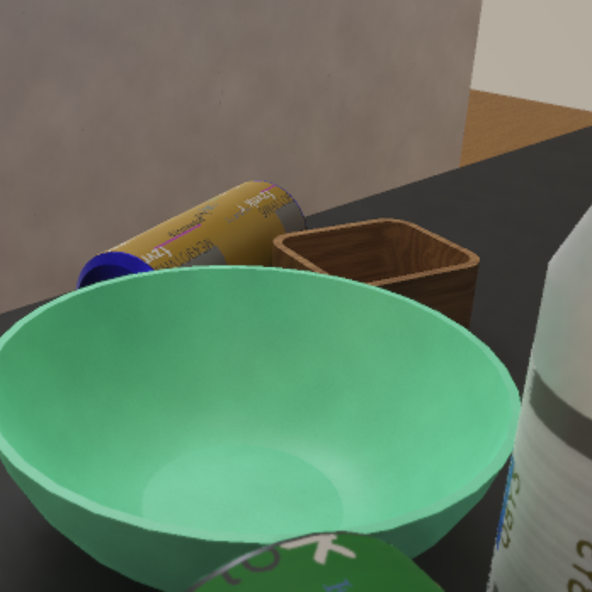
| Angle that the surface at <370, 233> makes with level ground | 89 deg |
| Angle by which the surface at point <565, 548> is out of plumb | 0 deg |
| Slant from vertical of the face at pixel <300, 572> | 90 deg |
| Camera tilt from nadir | 66 deg |
